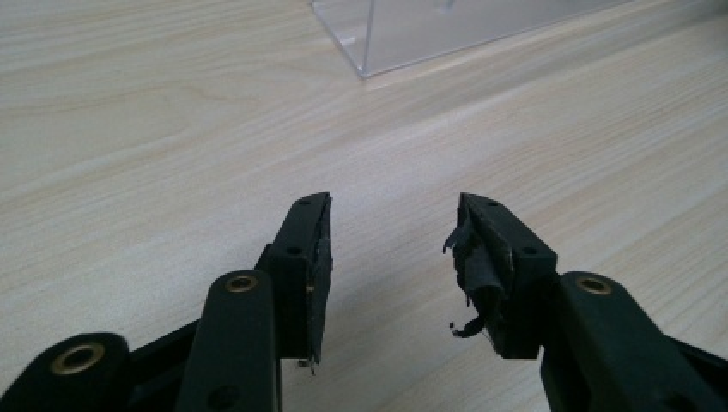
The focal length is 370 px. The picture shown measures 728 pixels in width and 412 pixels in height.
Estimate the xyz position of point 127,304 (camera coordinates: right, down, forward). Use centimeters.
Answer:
(-7.6, 3.2, 12.0)

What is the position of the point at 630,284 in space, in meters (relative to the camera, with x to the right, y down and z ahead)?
(0.101, 0.030, 0.138)

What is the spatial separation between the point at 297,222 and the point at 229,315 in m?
0.03

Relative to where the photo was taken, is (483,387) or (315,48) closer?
(483,387)

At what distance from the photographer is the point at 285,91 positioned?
17.1cm

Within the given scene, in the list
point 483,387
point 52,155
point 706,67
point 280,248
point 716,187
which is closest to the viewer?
point 280,248

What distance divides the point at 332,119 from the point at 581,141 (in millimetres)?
115

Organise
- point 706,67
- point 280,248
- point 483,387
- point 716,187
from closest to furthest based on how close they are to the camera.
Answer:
point 280,248, point 483,387, point 716,187, point 706,67

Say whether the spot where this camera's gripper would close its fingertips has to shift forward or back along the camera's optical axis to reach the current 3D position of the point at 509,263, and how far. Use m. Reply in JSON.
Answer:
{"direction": "back", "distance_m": 0.037}

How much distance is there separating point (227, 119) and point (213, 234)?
0.05m

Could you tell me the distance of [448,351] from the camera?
122mm

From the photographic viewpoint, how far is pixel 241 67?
0.18m

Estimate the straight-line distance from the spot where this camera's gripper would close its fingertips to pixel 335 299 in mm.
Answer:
35

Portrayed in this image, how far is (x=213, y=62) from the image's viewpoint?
176 mm

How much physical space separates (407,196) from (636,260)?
92 millimetres

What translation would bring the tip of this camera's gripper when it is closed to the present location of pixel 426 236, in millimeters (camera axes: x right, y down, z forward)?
(14, 5, 29)

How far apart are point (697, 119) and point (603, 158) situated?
6.4 cm

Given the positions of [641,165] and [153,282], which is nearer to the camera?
[153,282]

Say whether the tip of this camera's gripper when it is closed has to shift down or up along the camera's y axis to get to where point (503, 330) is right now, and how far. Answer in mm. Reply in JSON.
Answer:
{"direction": "down", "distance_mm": 19}

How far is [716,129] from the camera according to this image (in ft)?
0.59

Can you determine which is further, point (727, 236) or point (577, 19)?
point (577, 19)

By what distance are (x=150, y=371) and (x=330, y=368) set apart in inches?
2.50

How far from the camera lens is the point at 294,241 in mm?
80

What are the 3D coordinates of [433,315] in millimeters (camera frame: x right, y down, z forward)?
(24, 38, 127)

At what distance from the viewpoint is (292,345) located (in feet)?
0.25

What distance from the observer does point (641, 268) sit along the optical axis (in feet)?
0.47

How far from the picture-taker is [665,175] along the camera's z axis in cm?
16.6
